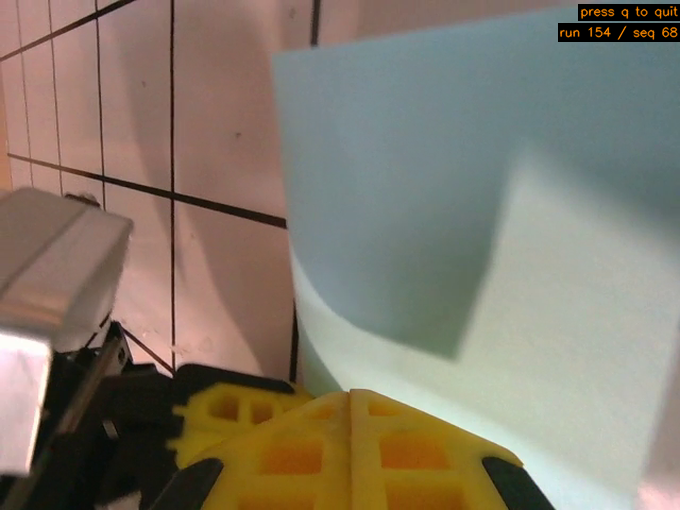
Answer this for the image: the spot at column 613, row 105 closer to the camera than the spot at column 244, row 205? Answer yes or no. Yes
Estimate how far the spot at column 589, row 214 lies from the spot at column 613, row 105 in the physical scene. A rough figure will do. ~0.02m
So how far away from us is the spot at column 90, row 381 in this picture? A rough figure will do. ~0.13m
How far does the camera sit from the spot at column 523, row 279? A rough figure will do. ~0.10m
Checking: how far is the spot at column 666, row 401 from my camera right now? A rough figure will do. ~0.08m
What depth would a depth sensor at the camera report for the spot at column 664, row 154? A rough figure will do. ~0.08m
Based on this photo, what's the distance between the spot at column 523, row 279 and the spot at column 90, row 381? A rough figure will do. ~0.13m
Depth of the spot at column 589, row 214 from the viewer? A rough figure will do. ~0.09m
